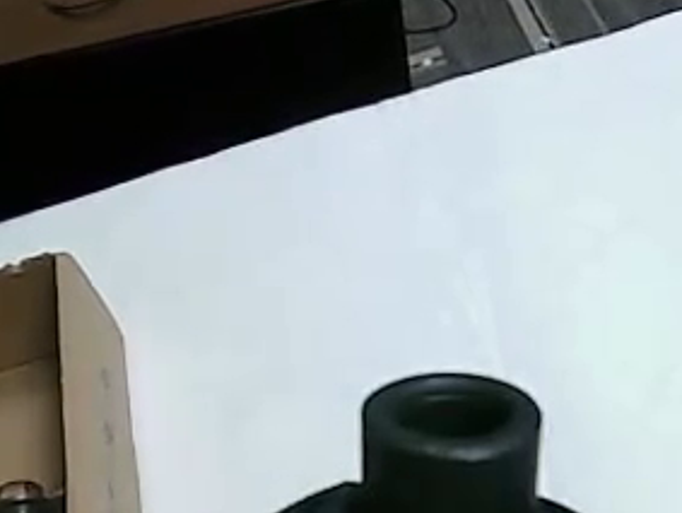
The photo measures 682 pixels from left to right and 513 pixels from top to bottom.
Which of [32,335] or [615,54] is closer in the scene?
[32,335]

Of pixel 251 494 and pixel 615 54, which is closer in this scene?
pixel 251 494

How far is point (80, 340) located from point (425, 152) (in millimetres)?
159

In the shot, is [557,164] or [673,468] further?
[557,164]

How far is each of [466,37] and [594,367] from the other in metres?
1.221

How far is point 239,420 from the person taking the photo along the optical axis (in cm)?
38.9

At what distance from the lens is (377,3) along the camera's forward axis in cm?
109.7

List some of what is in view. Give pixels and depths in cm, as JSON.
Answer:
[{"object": "black sleeve", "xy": [451, 511], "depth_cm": 11.9}, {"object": "box", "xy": [100, 391], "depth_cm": 36.8}]

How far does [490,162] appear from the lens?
0.437 meters

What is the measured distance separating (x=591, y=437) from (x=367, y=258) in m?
0.117

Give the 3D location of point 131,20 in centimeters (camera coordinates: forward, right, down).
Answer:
(129.1, -23.0, -26.1)

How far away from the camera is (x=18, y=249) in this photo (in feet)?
1.521

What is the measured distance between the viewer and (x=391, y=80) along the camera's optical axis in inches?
46.15

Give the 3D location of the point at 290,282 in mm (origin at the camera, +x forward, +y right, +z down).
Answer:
(422, -19, 10)

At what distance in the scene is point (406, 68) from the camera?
1162 millimetres

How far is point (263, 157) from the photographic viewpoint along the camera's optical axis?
46.6cm

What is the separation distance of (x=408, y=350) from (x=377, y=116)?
0.393 feet

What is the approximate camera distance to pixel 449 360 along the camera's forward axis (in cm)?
38.4
